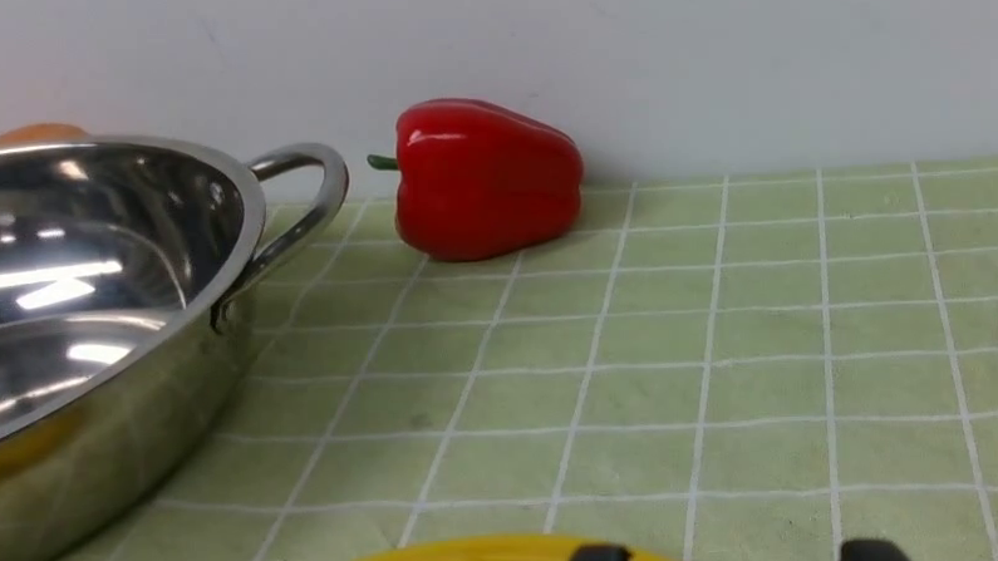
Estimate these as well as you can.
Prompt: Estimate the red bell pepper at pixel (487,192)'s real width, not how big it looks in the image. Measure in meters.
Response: about 0.083 m

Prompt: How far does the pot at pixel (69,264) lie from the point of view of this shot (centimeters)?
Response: about 47.9 cm

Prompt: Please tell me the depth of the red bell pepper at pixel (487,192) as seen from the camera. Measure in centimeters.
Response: about 49.2 cm

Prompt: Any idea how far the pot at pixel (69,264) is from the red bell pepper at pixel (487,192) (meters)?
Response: about 0.176 m

